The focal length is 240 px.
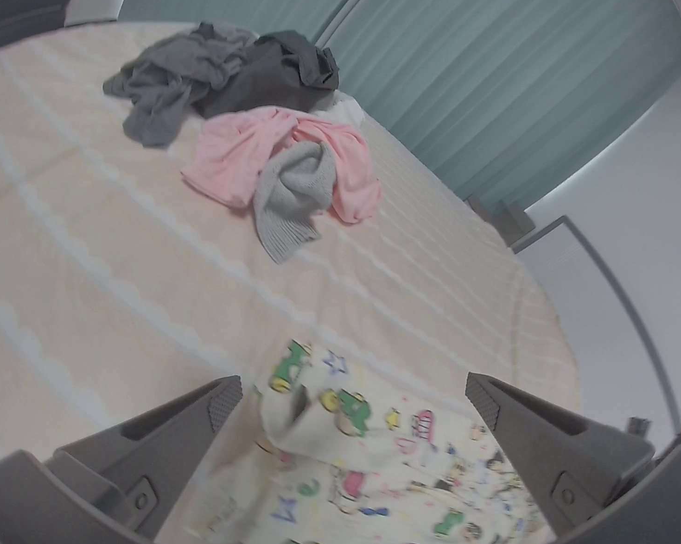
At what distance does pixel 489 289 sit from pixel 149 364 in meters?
0.797

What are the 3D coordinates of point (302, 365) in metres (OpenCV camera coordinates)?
(-0.031, 0.075, 0.187)

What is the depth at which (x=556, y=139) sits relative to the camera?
3.404 feet

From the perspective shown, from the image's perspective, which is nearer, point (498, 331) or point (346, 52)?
point (498, 331)

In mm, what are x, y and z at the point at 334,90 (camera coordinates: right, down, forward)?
(-15, -316, 353)

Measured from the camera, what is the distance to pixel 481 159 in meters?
1.278

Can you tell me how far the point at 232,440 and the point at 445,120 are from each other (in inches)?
62.33

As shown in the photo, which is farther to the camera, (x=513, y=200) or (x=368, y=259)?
(x=513, y=200)

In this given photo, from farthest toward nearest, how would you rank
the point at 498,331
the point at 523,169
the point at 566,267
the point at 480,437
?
the point at 523,169 > the point at 566,267 > the point at 498,331 > the point at 480,437

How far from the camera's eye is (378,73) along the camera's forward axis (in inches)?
41.64

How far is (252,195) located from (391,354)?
240mm

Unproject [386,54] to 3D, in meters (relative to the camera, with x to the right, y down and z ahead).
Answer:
(0.231, -1.156, 0.974)

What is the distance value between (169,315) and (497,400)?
0.673 feet

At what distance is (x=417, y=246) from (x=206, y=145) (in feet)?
1.363

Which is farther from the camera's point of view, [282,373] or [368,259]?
[368,259]

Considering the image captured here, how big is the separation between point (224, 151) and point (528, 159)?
1.753 metres

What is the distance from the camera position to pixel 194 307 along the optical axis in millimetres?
175

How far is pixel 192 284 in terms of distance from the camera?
0.183 metres

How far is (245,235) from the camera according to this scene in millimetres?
241

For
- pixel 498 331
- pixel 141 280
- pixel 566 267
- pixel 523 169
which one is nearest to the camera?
pixel 141 280

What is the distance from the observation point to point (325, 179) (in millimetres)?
241

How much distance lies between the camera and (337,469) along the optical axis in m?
0.150

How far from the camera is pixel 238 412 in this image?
6.09 inches
